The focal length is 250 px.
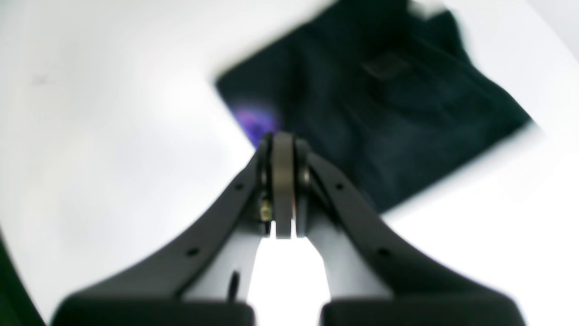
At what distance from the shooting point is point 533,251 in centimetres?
27.6

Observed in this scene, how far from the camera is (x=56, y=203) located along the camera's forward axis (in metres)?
0.244

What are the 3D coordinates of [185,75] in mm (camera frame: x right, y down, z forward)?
(-118, -98, 279)

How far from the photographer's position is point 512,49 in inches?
11.82

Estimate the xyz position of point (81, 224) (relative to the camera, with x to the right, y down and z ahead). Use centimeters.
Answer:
(-20.7, 6.1, 24.4)

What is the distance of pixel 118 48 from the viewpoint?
27.5 cm

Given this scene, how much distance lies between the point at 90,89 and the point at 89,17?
86 millimetres

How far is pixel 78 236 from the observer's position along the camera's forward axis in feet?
0.795

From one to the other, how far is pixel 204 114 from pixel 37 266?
0.714ft

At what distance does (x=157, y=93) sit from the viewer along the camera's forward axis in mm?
273

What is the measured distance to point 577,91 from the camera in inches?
11.65

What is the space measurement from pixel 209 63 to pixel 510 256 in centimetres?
40.2

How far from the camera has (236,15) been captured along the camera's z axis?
11.57 inches

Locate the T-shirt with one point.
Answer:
[384,113]

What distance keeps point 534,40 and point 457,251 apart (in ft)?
0.911
